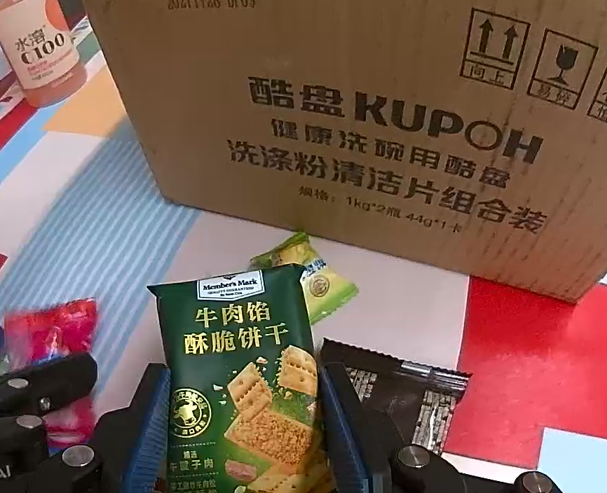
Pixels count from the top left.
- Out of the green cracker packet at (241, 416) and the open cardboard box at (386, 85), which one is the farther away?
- the open cardboard box
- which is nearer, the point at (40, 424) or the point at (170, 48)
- the point at (40, 424)
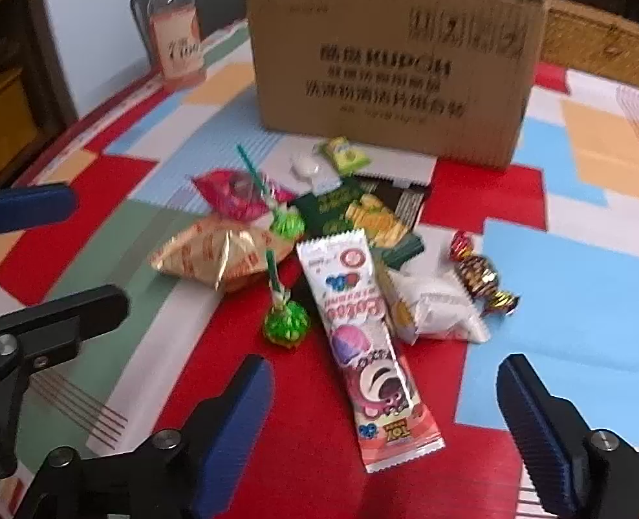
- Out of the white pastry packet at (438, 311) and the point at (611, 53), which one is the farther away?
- the point at (611, 53)
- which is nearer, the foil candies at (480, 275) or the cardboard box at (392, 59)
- the foil candies
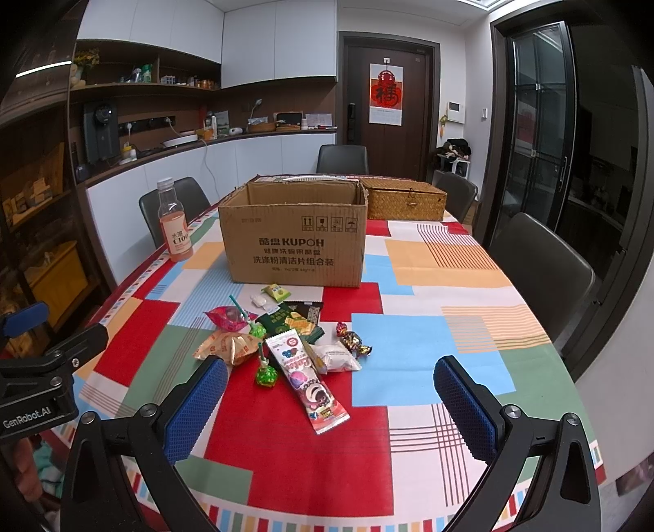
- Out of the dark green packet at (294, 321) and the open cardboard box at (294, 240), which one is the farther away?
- the open cardboard box
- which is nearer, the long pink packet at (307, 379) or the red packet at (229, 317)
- the long pink packet
